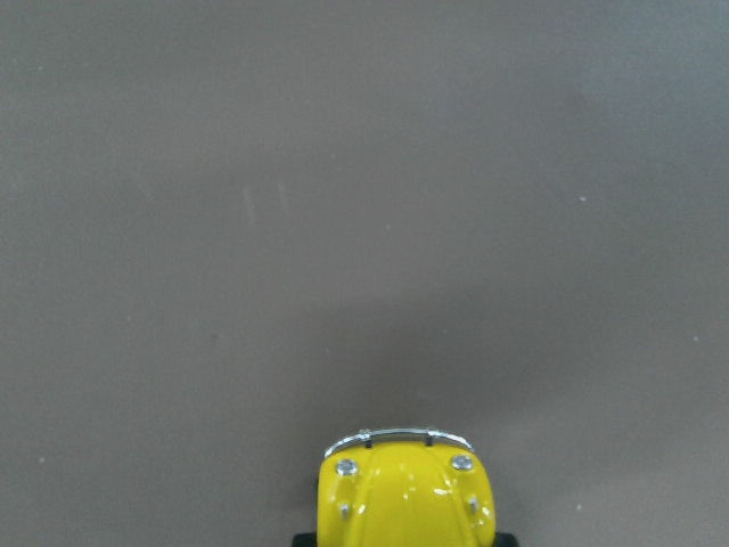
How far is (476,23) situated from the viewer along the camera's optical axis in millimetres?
214

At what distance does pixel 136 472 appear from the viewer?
162 mm

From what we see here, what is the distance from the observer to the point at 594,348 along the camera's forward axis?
18.4 centimetres

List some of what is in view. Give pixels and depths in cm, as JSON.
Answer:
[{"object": "brown table", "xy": [343, 171], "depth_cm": 19.3}]

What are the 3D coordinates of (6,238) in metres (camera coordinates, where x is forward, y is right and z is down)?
(0.177, -0.121, -0.012)

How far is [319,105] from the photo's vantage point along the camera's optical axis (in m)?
0.20

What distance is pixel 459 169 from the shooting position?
197 millimetres

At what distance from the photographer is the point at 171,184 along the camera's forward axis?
187mm

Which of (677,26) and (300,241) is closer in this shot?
(300,241)

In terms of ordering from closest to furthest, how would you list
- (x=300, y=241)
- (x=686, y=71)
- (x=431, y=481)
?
(x=431, y=481)
(x=300, y=241)
(x=686, y=71)

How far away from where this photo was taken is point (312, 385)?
6.80 inches

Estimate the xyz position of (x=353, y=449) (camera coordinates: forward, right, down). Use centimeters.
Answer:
(14.3, -0.3, 4.7)

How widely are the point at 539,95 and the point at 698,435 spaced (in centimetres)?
13.6

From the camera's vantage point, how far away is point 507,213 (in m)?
0.19

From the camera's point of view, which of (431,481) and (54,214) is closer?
(431,481)

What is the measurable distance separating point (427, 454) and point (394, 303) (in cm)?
5.8

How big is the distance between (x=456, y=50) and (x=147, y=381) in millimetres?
167

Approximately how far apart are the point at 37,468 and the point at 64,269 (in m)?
0.06
